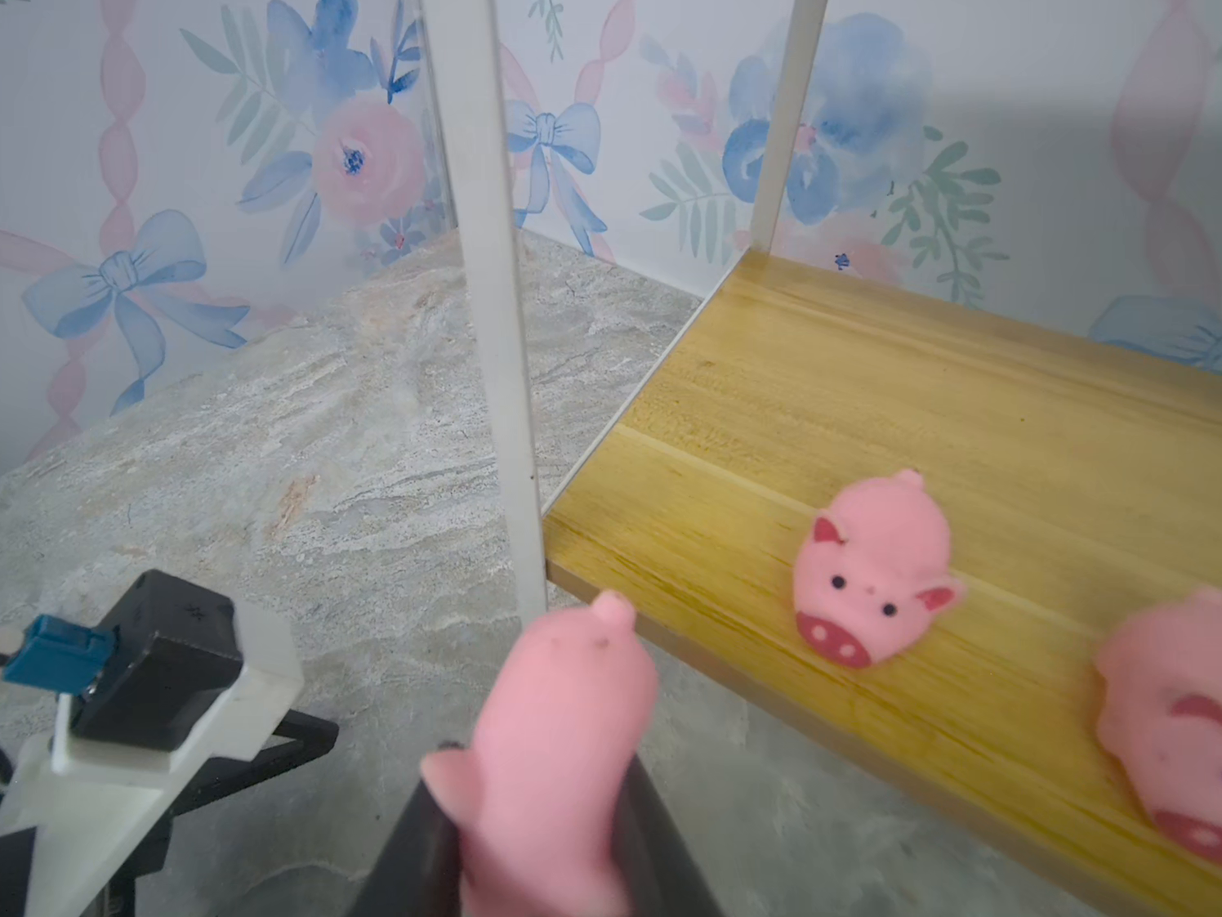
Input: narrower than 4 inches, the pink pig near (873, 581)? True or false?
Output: true
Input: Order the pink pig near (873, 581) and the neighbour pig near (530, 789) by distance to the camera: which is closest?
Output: Should be the neighbour pig.
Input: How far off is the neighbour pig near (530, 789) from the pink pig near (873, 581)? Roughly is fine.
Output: Around 4 inches.
